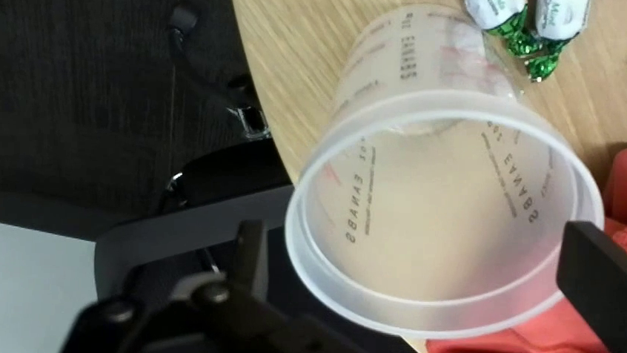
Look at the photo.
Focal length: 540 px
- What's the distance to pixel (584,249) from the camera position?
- about 14.6 centimetres
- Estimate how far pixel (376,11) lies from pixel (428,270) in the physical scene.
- about 11.7 centimetres
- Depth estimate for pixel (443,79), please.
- about 16.2 centimetres
